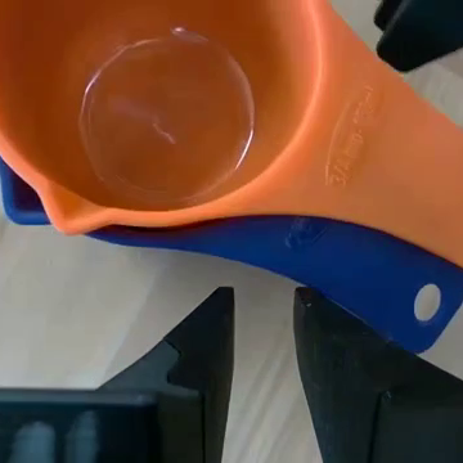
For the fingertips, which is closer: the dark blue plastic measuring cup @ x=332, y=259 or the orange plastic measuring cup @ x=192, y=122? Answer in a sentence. From the fingertips, the nearer of the dark blue plastic measuring cup @ x=332, y=259 and the orange plastic measuring cup @ x=192, y=122 is the dark blue plastic measuring cup.
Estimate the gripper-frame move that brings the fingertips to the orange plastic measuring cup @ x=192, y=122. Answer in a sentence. Measured from the fingertips in gripper coordinates, the orange plastic measuring cup @ x=192, y=122 lies 0.9 inches to the left, 1.7 inches up and 1.6 inches forward.
